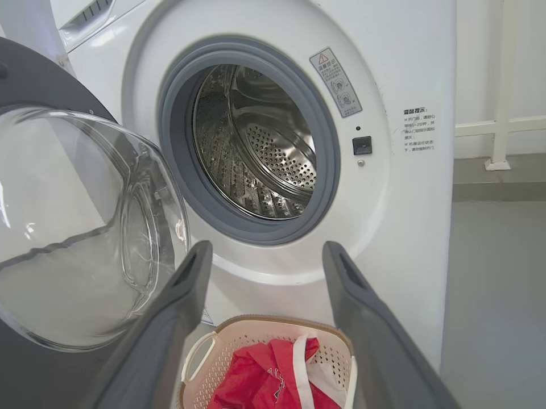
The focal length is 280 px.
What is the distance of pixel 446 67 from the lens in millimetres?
252

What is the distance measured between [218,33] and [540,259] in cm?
82.1

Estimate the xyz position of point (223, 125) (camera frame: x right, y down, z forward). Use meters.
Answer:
(-0.110, -0.183, 0.639)

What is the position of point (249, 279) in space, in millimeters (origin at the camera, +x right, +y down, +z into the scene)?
(-42, 143, 528)

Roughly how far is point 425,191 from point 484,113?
72.9cm

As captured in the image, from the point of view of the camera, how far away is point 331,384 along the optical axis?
1.477 feet

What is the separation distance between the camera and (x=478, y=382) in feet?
1.49

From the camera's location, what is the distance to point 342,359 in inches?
17.50

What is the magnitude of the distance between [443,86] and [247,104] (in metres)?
0.48

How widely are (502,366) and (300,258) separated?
38.4cm

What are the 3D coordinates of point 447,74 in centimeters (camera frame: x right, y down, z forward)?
(15.9, -11.8, 25.5)

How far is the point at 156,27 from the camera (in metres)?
0.38

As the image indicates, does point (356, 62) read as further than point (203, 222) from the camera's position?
No

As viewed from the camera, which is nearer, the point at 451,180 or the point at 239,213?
the point at 451,180

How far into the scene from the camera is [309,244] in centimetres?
45.0

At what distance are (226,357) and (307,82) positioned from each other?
493mm

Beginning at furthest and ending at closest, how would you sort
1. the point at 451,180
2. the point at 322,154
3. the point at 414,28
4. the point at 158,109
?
the point at 158,109, the point at 322,154, the point at 451,180, the point at 414,28

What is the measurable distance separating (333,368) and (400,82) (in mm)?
434

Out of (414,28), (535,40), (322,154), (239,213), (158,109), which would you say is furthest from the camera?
(535,40)

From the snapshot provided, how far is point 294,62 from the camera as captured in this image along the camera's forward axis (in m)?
0.32

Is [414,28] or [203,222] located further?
[203,222]

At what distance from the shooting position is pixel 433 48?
249 mm

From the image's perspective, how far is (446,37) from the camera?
242 millimetres
